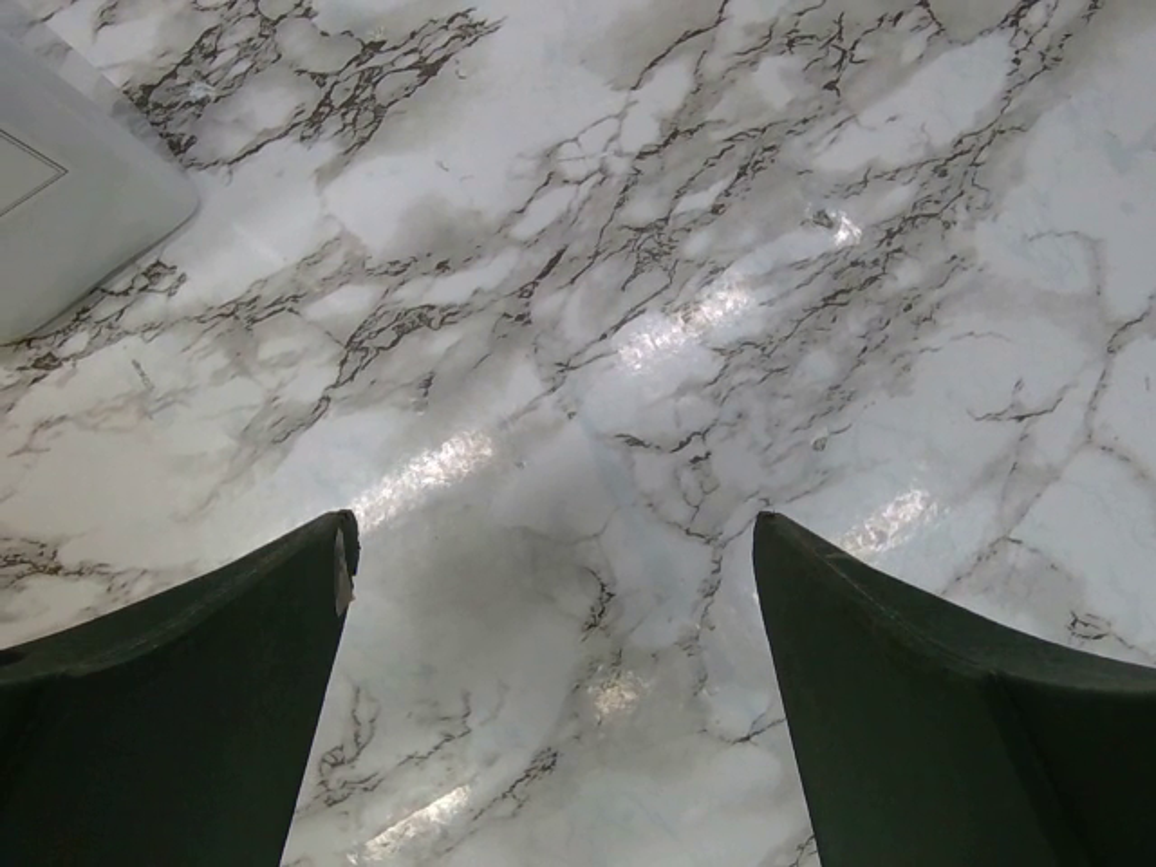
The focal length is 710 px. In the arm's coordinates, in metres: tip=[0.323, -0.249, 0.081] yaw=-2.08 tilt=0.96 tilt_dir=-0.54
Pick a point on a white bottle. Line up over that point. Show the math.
White bottle: pixel (91, 197)
Going straight down, the gripper lands at: (552, 523)
Error right in the picture ≈ -0.116 m
Error up in the picture ≈ 0.082 m
Picture right, in the arm's axes = (cos(yaw), sin(yaw)) = (cos(-2.08), sin(-2.08)) = (-0.487, -0.873)
Picture up, in the arm's axes = (-sin(yaw), cos(yaw)) = (0.873, -0.487)
Move = error right × picture right + error up × picture up = -0.116 × (-0.487, -0.873) + 0.082 × (0.873, -0.487) = (0.128, 0.061) m
Goal = tip + move = (0.323, -0.249) + (0.128, 0.061) = (0.451, -0.188) m
Length of the move = √(0.128² + 0.061²) = 0.142 m
Lined up already (within 0.02 m)? 0.142 ≥ 0.02, so no
